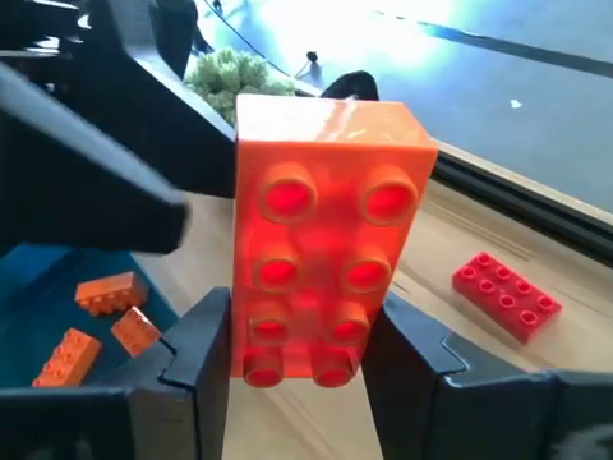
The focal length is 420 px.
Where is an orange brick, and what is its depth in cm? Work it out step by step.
Pixel: (327, 276)
Endpoints: (235, 234), (406, 238)
Apparent size = sqrt((406 - 235)**2 + (238 - 234)**2) = 171 px
Real size ~ 3.2 cm
Depth = focal length * real size / apparent size = 420 * 3.2 / 171 = 7.9 cm
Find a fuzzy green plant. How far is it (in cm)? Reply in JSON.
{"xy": [238, 77], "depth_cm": 38.1}
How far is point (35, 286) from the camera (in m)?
0.478
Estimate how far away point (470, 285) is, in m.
0.315
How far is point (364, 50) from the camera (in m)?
2.069
